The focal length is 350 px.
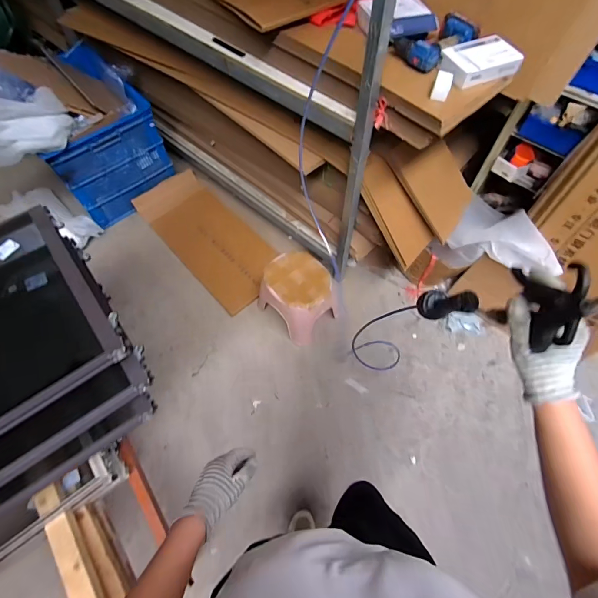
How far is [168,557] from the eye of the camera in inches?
16.12

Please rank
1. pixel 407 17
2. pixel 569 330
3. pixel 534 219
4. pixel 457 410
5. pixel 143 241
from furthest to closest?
pixel 143 241, pixel 457 410, pixel 534 219, pixel 407 17, pixel 569 330

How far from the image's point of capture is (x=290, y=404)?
4.919 ft

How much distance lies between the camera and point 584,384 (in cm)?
146.4

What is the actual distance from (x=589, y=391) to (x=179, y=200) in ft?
7.483

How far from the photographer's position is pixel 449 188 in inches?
58.66

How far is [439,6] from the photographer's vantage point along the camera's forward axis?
114.6 centimetres

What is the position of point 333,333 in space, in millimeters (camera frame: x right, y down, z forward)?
(157, 161, 1589)

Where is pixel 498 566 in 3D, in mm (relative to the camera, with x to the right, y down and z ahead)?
(741, 993, 1286)

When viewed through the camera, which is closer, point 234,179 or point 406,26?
point 406,26

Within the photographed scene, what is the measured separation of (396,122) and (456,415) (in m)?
1.200

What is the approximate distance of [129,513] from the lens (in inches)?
53.18

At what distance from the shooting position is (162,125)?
2049 millimetres

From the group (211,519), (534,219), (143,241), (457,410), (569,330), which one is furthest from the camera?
(143,241)

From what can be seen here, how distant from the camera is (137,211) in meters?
2.021

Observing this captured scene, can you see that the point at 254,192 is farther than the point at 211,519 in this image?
Yes

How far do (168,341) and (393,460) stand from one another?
1.103m

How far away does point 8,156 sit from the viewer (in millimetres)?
1504

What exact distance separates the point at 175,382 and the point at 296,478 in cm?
65.9

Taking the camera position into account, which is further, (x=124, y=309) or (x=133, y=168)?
(x=133, y=168)

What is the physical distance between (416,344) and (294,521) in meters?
0.911

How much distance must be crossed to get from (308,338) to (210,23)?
4.350 ft

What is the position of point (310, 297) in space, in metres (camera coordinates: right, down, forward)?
(0.050, -0.005, 1.450)
